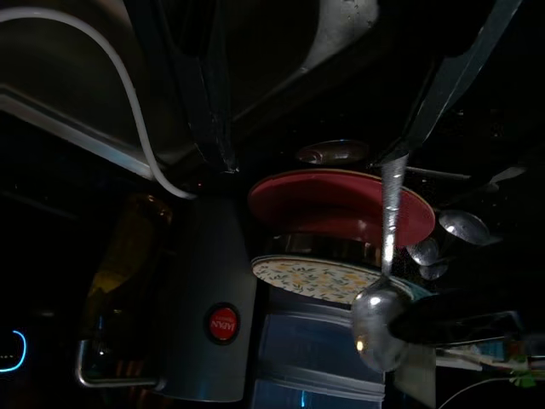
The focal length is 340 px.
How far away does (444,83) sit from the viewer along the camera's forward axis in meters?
0.07

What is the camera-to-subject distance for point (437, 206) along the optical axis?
380 mm

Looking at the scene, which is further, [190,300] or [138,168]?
[138,168]

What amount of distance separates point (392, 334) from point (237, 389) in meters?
0.26

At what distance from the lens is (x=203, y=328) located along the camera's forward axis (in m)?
0.40

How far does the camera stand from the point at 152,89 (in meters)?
0.46

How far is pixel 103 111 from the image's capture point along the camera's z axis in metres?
0.44

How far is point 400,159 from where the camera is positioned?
110 millimetres

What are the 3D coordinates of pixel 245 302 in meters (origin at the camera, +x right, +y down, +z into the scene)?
(-0.031, 0.114, 0.436)

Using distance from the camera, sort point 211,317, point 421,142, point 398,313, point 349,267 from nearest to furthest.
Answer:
point 421,142
point 398,313
point 349,267
point 211,317

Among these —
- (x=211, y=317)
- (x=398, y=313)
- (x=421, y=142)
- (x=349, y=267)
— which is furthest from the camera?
(x=211, y=317)

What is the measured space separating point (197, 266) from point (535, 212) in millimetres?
383

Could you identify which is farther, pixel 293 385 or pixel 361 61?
pixel 293 385

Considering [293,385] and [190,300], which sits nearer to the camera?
[190,300]

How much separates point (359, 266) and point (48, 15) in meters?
0.45

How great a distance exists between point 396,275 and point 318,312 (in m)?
0.21

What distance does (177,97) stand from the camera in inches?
3.07

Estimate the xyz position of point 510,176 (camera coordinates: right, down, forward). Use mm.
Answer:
(221, -34, 306)

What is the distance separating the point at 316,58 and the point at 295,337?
0.42 m

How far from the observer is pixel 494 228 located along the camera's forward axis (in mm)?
399

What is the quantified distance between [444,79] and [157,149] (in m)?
0.43

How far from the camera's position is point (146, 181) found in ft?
1.60

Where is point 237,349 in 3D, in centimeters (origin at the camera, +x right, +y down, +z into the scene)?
(-4.0, 16.9, 41.8)
